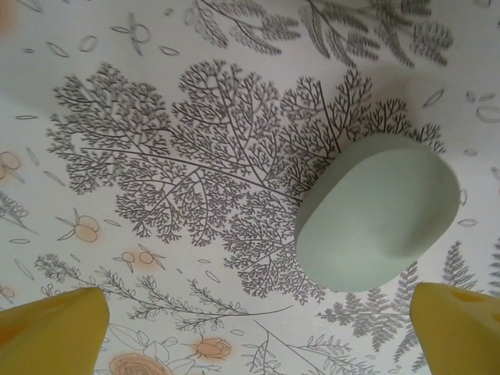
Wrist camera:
Give me the width of the mint-green charging case @ x=384, y=201, please. No need to be exact.
Answer: 6 cm
What distance is the mint-green charging case @ x=384, y=201 from the camera at? No need to be exact.
Answer: 10 cm
